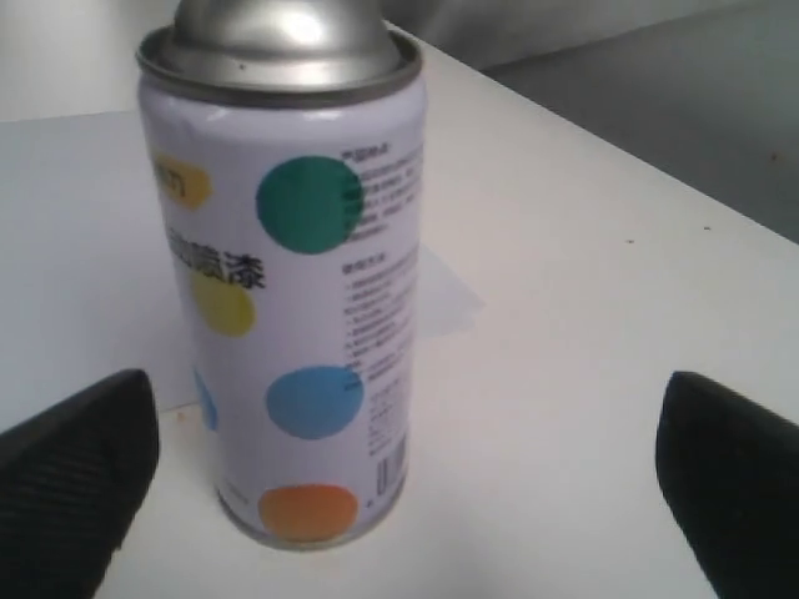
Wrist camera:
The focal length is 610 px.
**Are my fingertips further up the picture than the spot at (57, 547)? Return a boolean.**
true

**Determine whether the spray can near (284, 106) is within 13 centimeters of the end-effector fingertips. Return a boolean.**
true

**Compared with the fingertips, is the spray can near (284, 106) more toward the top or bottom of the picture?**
top

